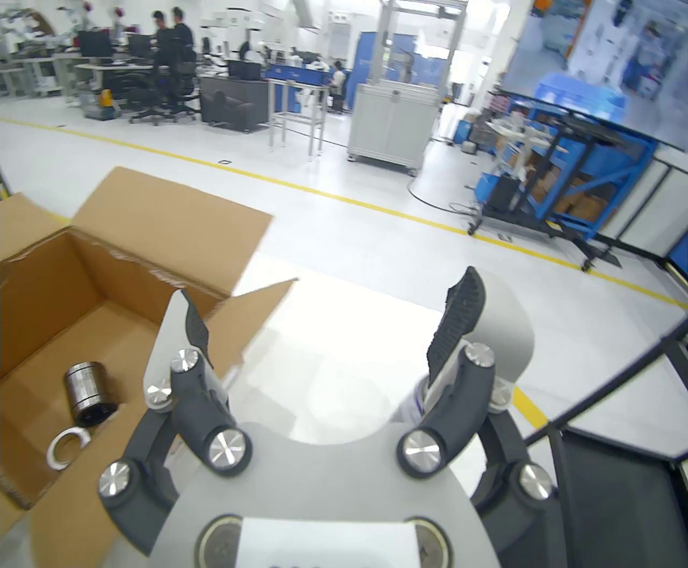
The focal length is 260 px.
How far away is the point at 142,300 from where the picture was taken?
39.3 cm

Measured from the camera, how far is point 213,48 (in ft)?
11.098

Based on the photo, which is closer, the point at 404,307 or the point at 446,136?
the point at 404,307

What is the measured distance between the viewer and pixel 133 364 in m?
0.376

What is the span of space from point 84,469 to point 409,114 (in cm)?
338.8

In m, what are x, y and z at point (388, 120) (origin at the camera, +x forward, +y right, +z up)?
(2.867, 0.609, 1.728)

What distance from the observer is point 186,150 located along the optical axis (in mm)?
2659

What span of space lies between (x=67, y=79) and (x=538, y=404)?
550.6cm

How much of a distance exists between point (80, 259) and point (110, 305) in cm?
9.6

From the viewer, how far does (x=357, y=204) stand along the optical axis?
2.322m

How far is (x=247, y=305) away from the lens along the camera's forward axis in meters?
0.243

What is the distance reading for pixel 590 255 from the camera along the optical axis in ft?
6.955

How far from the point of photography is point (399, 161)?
3.062 metres

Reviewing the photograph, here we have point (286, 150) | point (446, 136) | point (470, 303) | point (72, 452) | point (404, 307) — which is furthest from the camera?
point (446, 136)

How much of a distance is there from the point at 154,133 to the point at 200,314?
143.28 inches

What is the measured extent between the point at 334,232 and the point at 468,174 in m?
2.690

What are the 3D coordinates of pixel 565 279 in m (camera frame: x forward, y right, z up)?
(1.885, 1.806, -0.058)

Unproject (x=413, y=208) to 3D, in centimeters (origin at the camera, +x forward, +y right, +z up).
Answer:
(243.0, 74.7, 60.2)

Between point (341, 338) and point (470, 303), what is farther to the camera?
point (341, 338)

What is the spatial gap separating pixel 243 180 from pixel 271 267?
2.056 m

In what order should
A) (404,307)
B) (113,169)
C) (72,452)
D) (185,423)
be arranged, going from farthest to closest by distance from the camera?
(404,307)
(113,169)
(72,452)
(185,423)

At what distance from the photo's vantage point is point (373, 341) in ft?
1.557

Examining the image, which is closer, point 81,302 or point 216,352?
point 216,352
